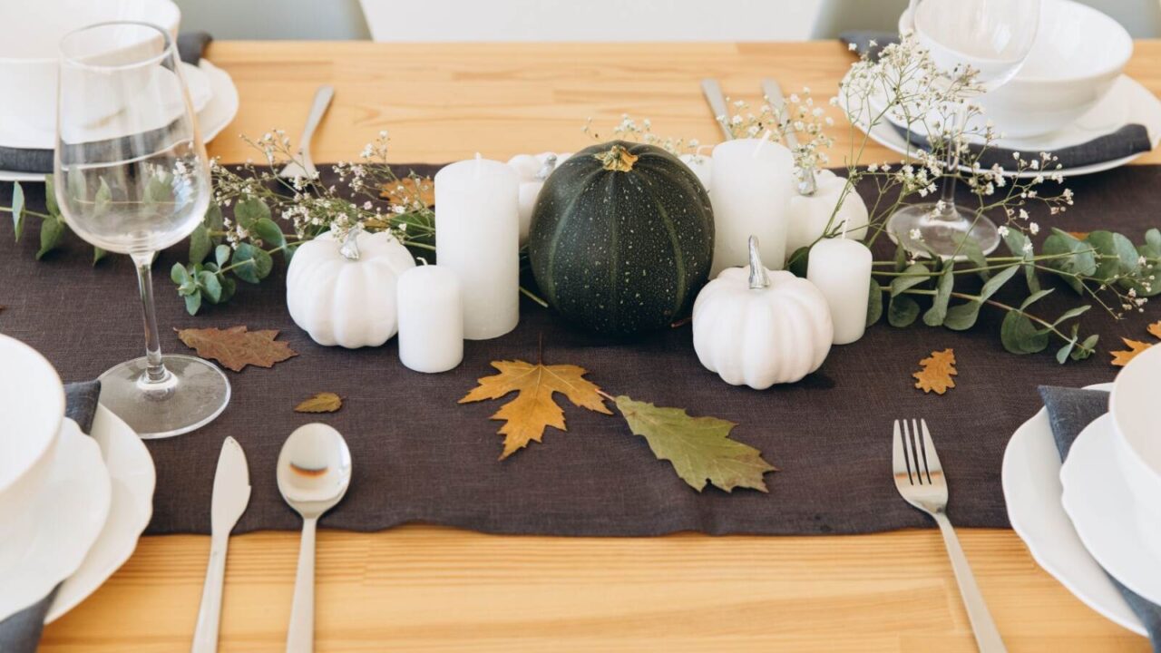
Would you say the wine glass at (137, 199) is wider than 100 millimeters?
nope
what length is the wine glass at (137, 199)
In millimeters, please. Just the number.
231
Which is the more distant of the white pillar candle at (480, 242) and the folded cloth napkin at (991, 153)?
folded cloth napkin
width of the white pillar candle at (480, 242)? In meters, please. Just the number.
0.053
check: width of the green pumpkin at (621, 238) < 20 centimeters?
yep
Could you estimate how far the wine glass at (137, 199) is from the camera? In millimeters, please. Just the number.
934
